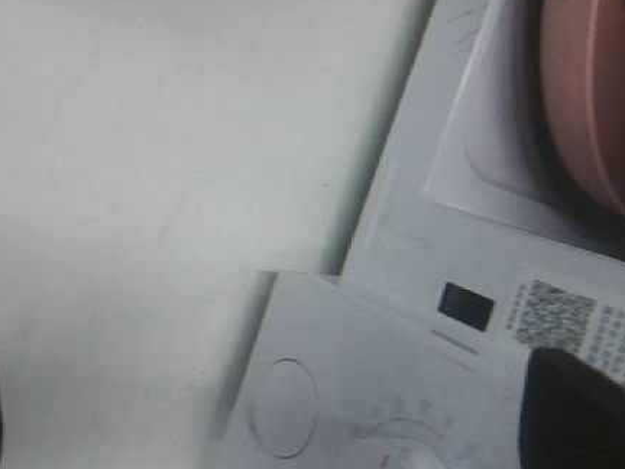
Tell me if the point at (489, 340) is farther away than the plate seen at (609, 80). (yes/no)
no

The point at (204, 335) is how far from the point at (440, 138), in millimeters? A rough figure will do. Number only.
126

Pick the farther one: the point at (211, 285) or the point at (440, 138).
point at (211, 285)

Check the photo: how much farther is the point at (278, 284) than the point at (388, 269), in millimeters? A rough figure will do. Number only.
41

